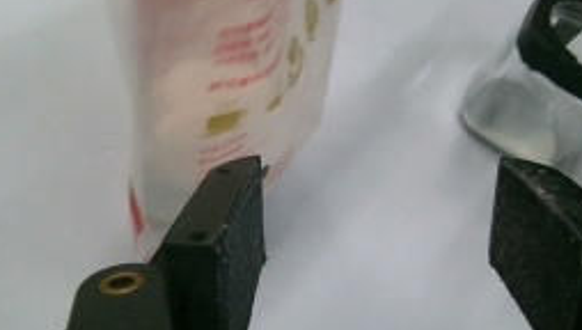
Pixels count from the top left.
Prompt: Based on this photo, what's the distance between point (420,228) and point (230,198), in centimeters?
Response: Around 20.8 centimeters, point to point.

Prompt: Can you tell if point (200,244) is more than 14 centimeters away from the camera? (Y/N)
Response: N

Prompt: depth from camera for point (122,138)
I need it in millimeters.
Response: Maybe 262 millimeters.

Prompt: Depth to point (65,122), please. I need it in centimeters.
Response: The depth is 26.0 centimeters.

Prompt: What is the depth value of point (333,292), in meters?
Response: I'd estimate 0.246 meters.

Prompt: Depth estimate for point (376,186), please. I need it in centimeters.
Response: Close to 28.4 centimeters.

